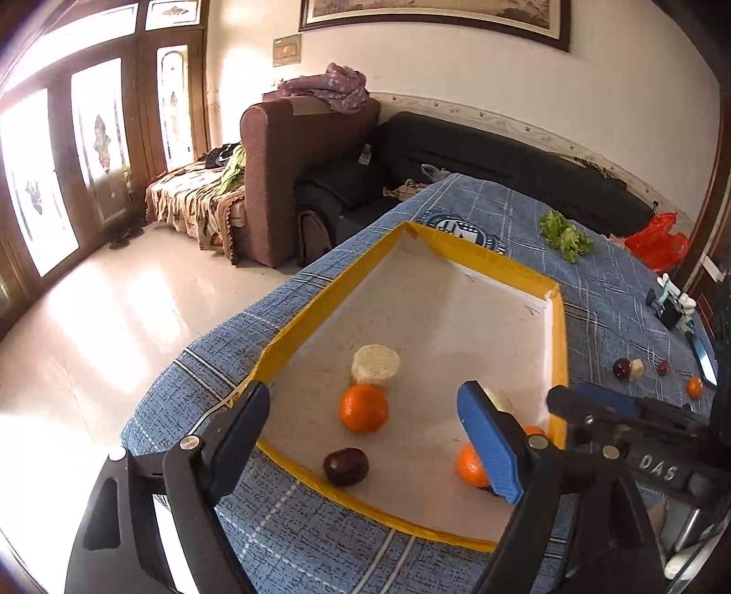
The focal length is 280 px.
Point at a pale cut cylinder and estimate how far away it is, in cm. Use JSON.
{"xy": [376, 364], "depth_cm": 20.6}
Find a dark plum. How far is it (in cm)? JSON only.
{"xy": [346, 466], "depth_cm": 15.6}
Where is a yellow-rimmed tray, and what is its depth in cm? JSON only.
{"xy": [320, 297], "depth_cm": 24.0}
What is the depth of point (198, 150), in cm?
233.9
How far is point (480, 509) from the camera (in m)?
0.150
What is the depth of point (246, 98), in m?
1.969
